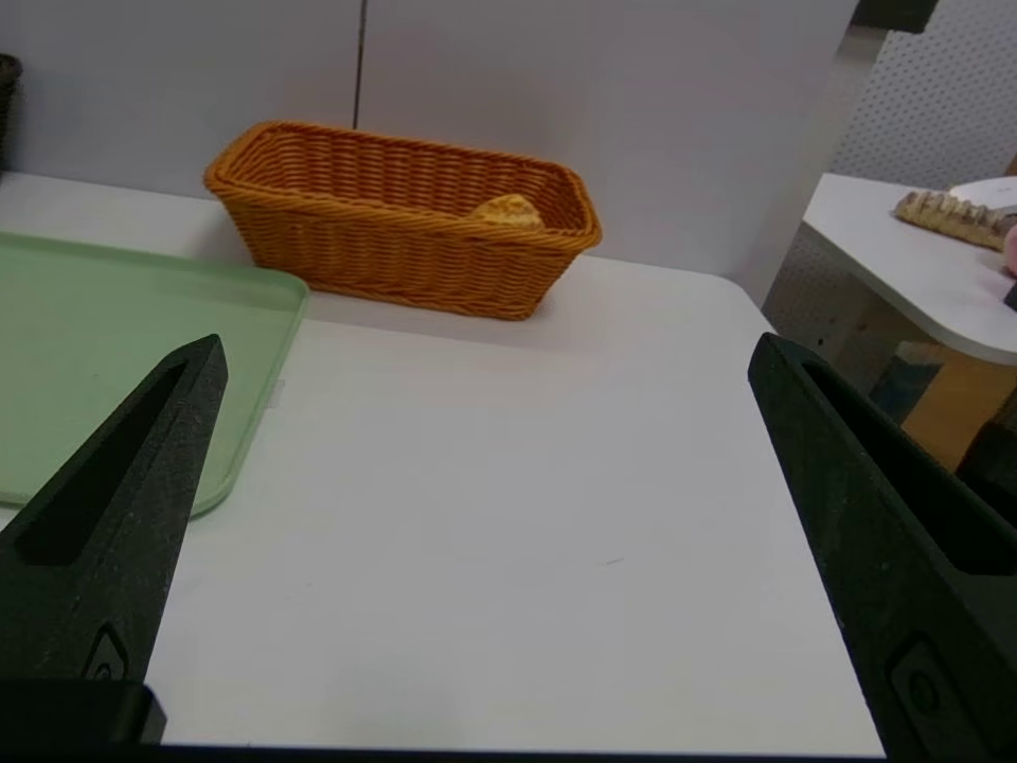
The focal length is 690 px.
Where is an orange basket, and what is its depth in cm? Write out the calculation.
Position in the image: (328, 229)
Opposite edges: (210, 191), (584, 249)
Size in the image = √((584 - 210)² + (249 - 191)²) = 378 px
Real size ≈ 26.1 cm
Distance from the camera = focal length × real size / size in the image = 690 × 26.1 / 378 = 47.6 cm
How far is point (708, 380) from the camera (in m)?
0.512
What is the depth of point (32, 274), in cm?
50.0
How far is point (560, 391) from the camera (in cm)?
47.3
